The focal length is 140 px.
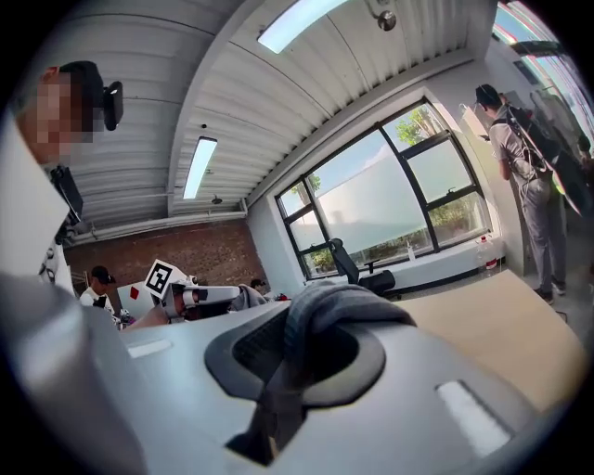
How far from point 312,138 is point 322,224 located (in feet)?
4.978

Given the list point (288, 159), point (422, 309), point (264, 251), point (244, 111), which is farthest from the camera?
point (264, 251)

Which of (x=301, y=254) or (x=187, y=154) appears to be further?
(x=301, y=254)

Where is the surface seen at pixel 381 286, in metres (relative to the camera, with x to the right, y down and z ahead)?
(0.911, 0.586, 1.411)

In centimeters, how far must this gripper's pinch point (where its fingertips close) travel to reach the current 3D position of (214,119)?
197.3

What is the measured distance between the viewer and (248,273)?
3281mm

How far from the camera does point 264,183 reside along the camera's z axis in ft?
9.402

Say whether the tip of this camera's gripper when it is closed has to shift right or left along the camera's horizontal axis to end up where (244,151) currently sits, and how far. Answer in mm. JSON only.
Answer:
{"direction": "left", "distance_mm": 873}

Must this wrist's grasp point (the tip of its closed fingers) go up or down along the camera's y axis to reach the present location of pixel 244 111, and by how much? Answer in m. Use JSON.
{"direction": "up", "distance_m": 1.477}

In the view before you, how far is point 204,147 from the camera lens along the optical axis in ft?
3.706

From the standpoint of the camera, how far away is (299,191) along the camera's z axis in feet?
9.505

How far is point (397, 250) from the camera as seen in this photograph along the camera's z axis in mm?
1968

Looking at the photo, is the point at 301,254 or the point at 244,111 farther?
the point at 301,254

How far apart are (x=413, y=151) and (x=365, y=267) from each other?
1974 mm

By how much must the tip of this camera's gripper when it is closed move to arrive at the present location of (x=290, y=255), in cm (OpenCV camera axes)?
(-22.6, 40.5, 292.4)

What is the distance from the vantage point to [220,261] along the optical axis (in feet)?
9.507

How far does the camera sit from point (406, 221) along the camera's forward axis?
181.5cm

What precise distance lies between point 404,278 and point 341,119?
246.2 cm

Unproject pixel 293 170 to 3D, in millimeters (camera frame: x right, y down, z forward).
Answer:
(-148, -1210, 2482)

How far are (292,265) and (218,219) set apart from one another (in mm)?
2040

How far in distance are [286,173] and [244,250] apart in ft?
7.057

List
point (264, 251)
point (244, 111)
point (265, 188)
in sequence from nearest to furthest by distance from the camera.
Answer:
point (244, 111) → point (265, 188) → point (264, 251)

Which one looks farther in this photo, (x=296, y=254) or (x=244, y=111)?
(x=296, y=254)

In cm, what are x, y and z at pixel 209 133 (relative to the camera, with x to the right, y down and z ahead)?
(-112.0, -123.4, 129.2)

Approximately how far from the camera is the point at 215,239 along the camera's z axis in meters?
2.967

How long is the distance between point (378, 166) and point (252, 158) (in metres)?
2.034

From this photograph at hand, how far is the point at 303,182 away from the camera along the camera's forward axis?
271.1cm
